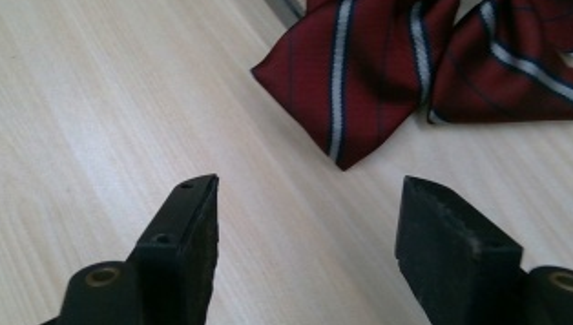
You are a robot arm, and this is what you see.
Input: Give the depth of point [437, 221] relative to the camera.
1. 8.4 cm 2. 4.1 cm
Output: 1.
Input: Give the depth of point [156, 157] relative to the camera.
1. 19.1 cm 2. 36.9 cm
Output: 1.
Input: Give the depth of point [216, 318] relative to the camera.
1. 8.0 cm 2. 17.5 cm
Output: 2.
